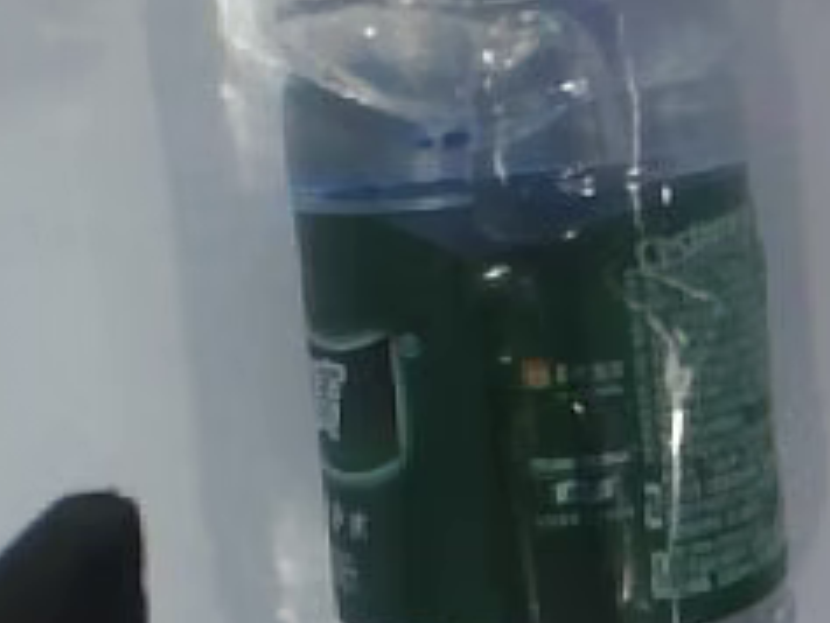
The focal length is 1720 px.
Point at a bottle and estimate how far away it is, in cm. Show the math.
Location: (509, 103)
Opposite edges: (287, 168), (736, 117)
Apparent span = √((736 - 287)² + (168 - 117)²) = 452 px
Real span ≈ 5.7 cm
Distance from the camera = focal length · real span / apparent span = 1720 · 5.7 / 452 = 21.7 cm
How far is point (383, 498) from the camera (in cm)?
21.1
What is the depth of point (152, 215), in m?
0.252
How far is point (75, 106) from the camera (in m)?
0.250
